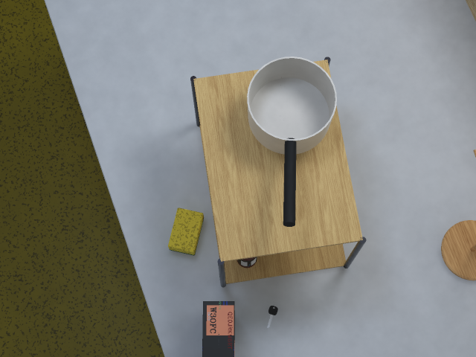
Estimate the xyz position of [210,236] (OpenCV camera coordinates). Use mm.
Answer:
(-62, 130, 1970)

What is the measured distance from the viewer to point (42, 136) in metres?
2.818

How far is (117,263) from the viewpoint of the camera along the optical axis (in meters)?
2.704

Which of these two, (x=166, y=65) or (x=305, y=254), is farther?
(x=166, y=65)

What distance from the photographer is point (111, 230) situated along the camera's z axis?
2.733 metres

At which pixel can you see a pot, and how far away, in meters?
(291, 112), 1.756 meters

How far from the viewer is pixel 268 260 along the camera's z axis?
1.946 meters

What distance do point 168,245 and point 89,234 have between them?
86.0 centimetres

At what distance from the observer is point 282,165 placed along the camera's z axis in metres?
1.730

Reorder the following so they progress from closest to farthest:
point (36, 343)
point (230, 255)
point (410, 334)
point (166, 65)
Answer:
point (230, 255)
point (410, 334)
point (166, 65)
point (36, 343)

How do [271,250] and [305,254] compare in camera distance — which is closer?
[271,250]

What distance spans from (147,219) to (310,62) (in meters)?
0.550

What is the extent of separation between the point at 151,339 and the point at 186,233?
808mm

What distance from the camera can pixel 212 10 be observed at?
2.123m

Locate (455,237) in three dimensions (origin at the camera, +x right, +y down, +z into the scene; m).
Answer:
(0.482, 0.131, 1.954)

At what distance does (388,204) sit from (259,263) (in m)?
0.322

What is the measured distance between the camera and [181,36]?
210.4cm

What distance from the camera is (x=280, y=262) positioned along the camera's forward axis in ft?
6.381
